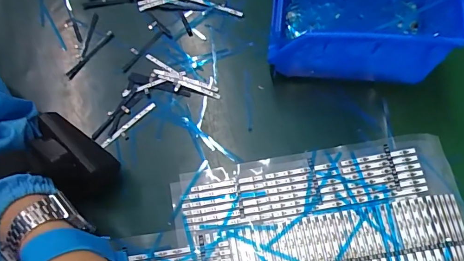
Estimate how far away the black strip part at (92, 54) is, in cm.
35.1
